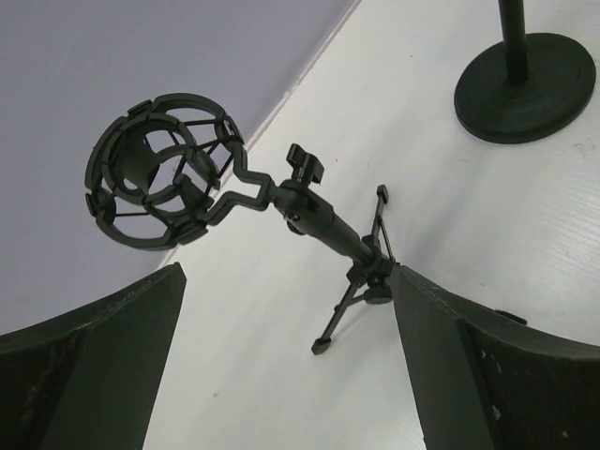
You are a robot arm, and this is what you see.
Query: Please determine whether the pole located at (515, 45) is closer to the camera than the surface at (443, 63). Answer yes or no.
Result: Yes.
Query: What's the camera depth reading for the black tripod stand located at (352, 248)? Tell me briefly.
Result: Depth: 24.1 centimetres.
Query: Figure out the depth difference between the surface at (270, 224) and the closer surface at (518, 224)
Tell me briefly.
Result: Around 14.3 centimetres, I think.
Query: Checking: how far is the pole located at (515, 45) from the black tripod stand located at (352, 248)? Tell me briefly.
Result: They're about 22.6 centimetres apart.
Query: What distance separates the surface at (252, 335) from the camera? Tell me briefly.
Result: Roughly 41.0 centimetres from the viewpoint.
Query: The surface at (65, 380) is how far from the surface at (491, 19)? Tell me briefly.
Result: Best guess: 48.5 centimetres.
